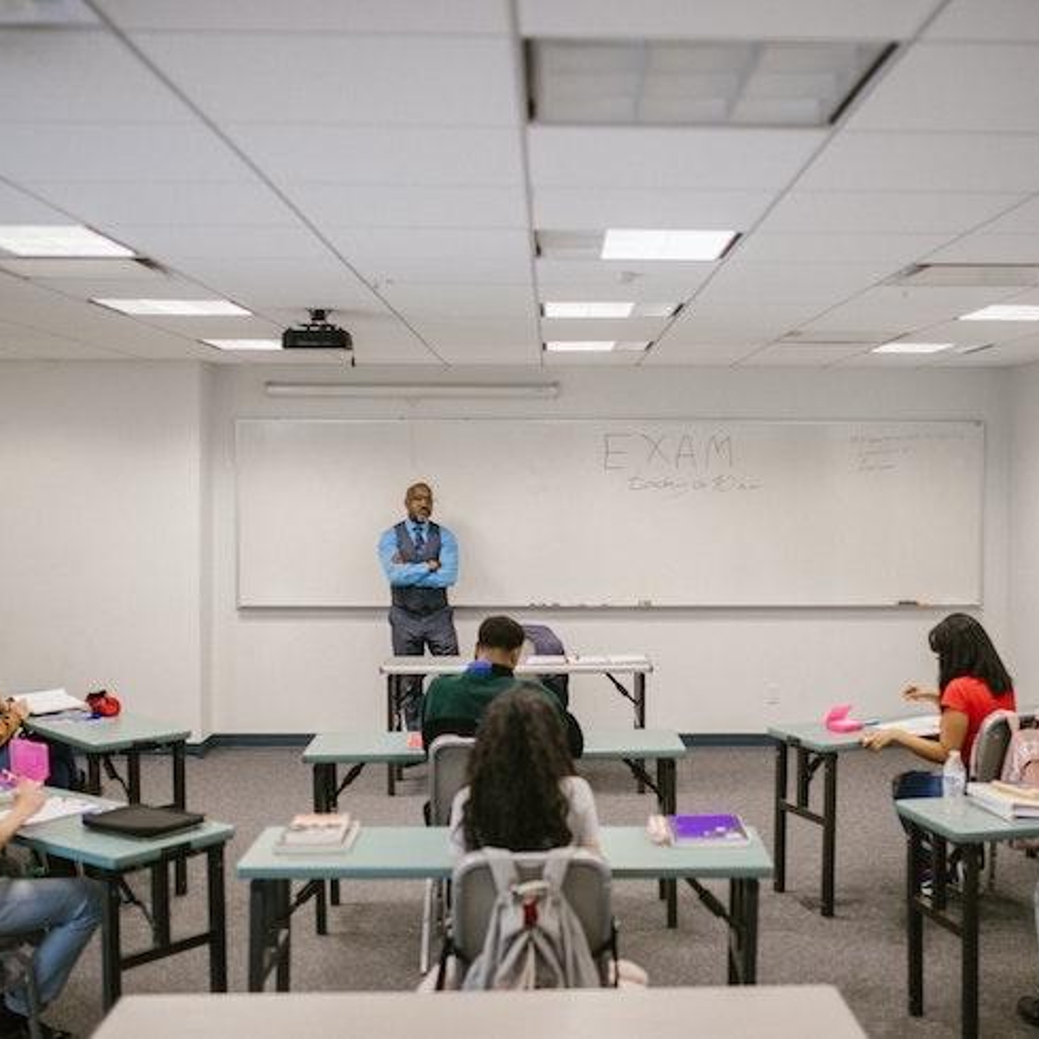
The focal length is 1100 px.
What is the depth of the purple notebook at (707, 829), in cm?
336.3
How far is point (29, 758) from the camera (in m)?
4.262
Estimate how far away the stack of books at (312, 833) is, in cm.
325.8
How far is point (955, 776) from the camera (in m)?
3.898
